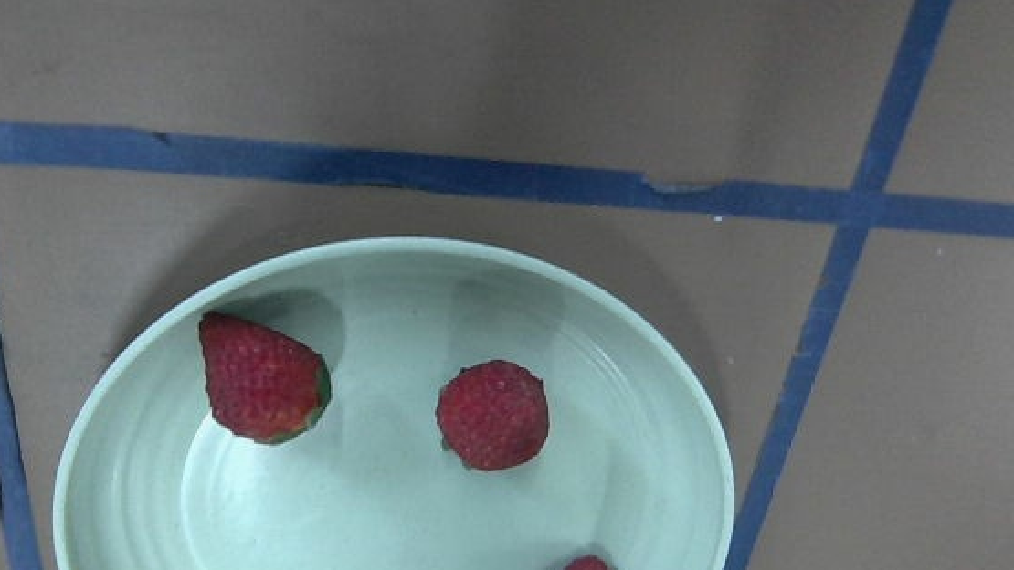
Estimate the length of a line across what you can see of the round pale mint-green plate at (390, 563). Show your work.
Real span ≈ 19.2 cm
Edge pixels: (55, 537), (731, 476)
Span in the image = √((731 − 55)² + (537 − 476)²) = 679 px
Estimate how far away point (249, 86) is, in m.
0.21
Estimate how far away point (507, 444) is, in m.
0.23
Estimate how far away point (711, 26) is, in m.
0.21
